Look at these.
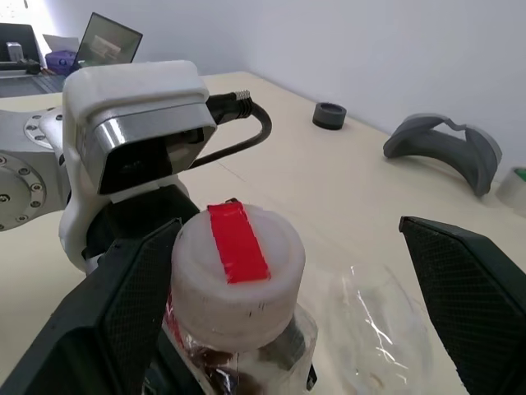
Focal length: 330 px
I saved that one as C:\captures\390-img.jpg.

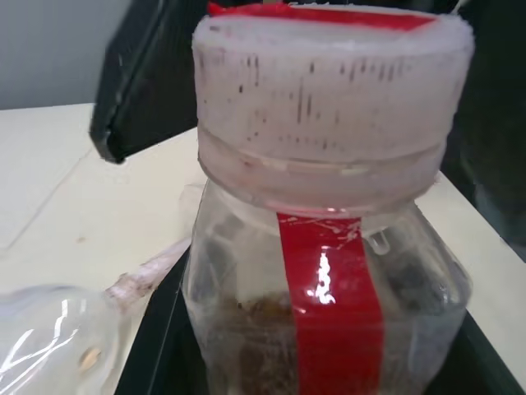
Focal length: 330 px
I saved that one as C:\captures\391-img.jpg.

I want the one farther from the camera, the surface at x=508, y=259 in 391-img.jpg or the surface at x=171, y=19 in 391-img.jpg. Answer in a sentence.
Looking at the surface at x=508, y=259 in 391-img.jpg and the surface at x=171, y=19 in 391-img.jpg, the one further back is the surface at x=508, y=259 in 391-img.jpg.
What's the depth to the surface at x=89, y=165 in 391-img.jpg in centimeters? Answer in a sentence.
The surface at x=89, y=165 in 391-img.jpg has a depth from the camera of 38.0cm.
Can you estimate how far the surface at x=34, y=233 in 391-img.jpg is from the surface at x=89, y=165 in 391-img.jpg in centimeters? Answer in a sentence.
The surface at x=34, y=233 in 391-img.jpg lies at a distance from the surface at x=89, y=165 in 391-img.jpg of about 11.4cm.
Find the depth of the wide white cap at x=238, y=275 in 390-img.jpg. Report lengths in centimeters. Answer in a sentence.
The wide white cap at x=238, y=275 in 390-img.jpg appears at a camera distance of 8.4cm.
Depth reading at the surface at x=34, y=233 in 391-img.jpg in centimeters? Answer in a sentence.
The surface at x=34, y=233 in 391-img.jpg is at a depth of 29.1cm.
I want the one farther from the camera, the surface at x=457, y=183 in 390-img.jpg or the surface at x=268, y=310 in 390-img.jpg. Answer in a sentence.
Of the surface at x=457, y=183 in 390-img.jpg and the surface at x=268, y=310 in 390-img.jpg, the one farther from the camera is the surface at x=457, y=183 in 390-img.jpg.
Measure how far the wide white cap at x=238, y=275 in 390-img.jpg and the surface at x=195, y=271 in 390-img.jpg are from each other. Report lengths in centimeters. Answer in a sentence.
The straight-line distance between the wide white cap at x=238, y=275 in 390-img.jpg and the surface at x=195, y=271 in 390-img.jpg is 1.1cm.
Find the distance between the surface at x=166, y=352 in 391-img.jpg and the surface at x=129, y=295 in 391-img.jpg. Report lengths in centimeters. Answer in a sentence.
The vector from the surface at x=166, y=352 in 391-img.jpg to the surface at x=129, y=295 in 391-img.jpg has a length of 12.8cm.
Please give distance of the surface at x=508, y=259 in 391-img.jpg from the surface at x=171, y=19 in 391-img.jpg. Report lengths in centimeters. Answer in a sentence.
Measured in 3D, the distance from the surface at x=508, y=259 in 391-img.jpg to the surface at x=171, y=19 in 391-img.jpg is 27.0cm.
